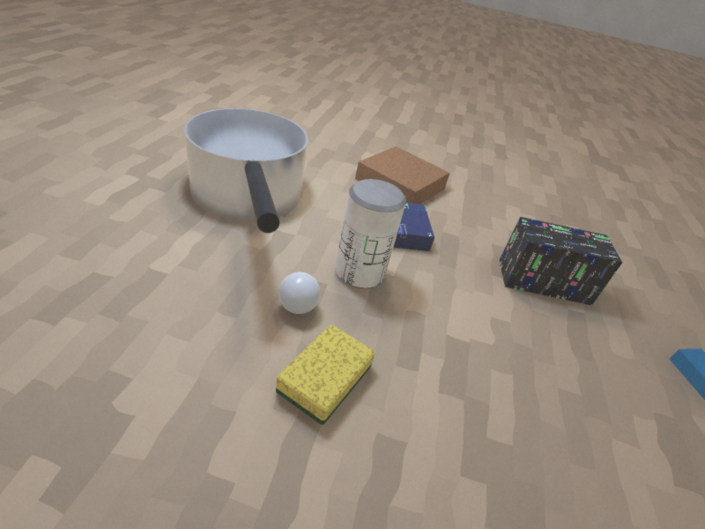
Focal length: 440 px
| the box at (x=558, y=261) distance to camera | 56.6 cm |
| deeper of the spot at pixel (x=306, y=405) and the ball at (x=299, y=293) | The ball at (x=299, y=293) |
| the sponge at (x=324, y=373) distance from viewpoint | 41.5 cm |
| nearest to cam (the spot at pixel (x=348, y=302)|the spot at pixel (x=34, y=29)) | The spot at pixel (x=348, y=302) |
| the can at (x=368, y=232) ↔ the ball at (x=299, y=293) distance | 10.3 cm |
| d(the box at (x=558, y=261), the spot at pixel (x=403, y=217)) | 21.7 cm |
